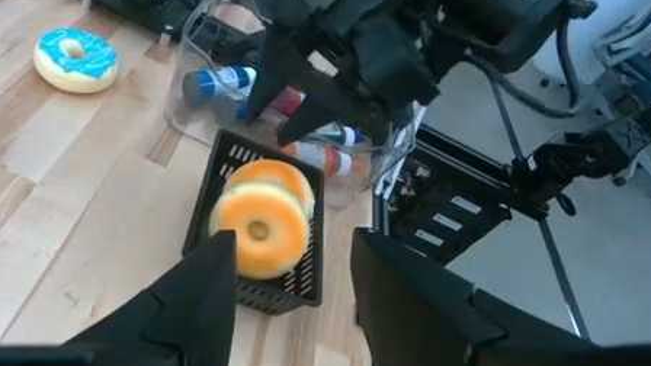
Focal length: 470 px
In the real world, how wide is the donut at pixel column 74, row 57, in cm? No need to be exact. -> About 8 centimetres.
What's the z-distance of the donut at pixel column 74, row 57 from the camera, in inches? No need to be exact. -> The camera is 19 inches from the donut at pixel column 74, row 57.
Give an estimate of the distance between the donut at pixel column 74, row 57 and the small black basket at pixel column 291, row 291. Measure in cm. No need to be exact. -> Around 31 centimetres.
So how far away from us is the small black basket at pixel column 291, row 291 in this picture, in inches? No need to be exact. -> Roughly 15 inches from the viewpoint.
